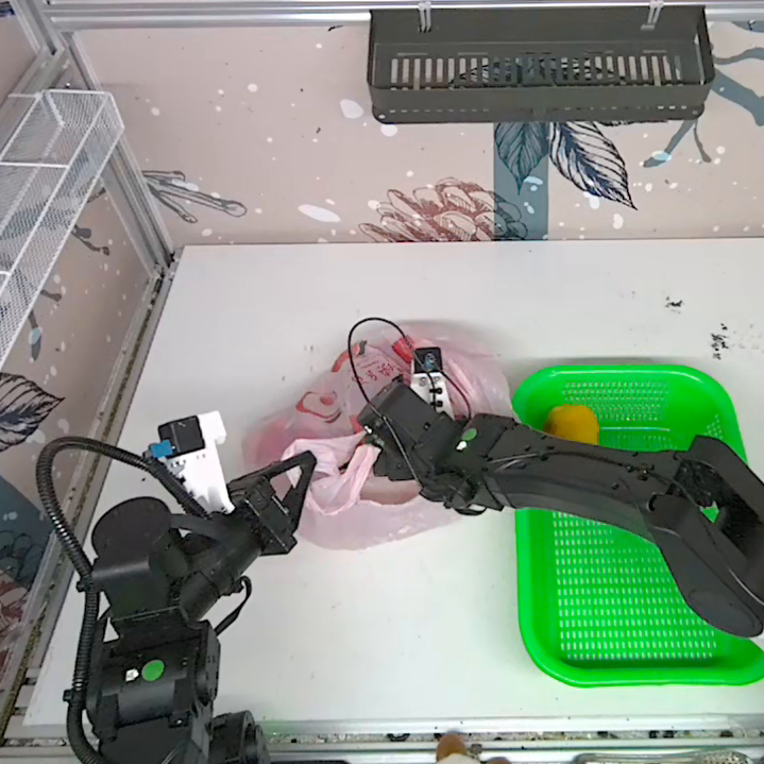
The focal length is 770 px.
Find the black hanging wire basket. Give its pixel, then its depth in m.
(426, 65), 0.974 m
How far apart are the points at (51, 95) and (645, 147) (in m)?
0.802
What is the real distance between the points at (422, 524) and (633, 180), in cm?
65.5
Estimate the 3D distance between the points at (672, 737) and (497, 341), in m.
0.543
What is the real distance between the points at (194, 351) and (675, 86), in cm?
76.5
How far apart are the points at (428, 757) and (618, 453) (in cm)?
39.4
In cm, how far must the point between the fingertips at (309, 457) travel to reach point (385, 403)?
9.7
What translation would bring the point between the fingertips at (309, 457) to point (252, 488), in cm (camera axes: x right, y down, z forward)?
-2.6, 0.8, -9.8
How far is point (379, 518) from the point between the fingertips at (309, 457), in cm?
11.8
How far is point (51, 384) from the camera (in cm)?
100.0
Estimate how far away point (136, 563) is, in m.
0.553
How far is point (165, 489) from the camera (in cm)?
64.5
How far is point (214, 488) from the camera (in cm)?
67.6
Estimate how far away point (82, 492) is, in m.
1.030
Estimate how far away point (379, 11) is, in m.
0.945
